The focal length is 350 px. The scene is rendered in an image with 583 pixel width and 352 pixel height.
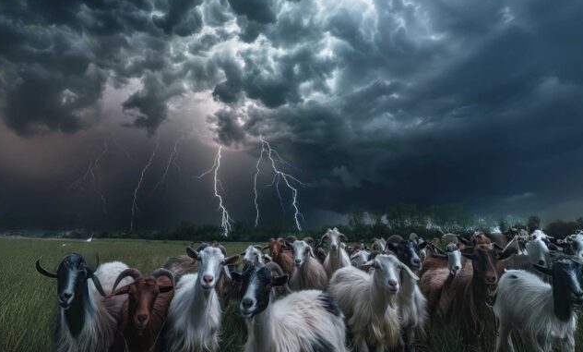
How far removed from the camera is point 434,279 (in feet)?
29.6

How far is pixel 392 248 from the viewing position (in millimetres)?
9062

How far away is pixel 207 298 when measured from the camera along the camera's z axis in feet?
17.7

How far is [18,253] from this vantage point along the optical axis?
76.4 feet

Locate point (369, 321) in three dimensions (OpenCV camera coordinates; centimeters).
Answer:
(142, 269, 643)

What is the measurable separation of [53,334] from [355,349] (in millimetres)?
5074

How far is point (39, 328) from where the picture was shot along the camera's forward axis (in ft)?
21.5

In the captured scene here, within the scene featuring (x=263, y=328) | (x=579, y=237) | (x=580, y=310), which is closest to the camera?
(x=263, y=328)

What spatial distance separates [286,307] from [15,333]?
4979mm

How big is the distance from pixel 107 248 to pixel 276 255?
87.3 ft

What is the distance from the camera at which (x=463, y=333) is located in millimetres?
6973

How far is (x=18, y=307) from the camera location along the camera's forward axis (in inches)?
297

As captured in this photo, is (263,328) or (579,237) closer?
(263,328)

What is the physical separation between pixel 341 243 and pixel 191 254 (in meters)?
7.46

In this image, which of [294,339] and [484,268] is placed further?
[484,268]

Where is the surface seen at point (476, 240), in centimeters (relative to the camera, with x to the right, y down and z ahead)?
(610, 217, 1188)

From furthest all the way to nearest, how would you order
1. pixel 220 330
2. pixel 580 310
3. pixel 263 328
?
pixel 580 310 → pixel 220 330 → pixel 263 328

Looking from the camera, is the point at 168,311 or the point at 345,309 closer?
the point at 168,311

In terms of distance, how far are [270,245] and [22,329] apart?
777 cm

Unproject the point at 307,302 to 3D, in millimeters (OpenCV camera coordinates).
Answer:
(277, 2234, 6124)

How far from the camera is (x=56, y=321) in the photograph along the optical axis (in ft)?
17.1

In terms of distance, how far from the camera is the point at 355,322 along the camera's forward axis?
21.7 ft

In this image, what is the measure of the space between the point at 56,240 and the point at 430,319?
5566 centimetres
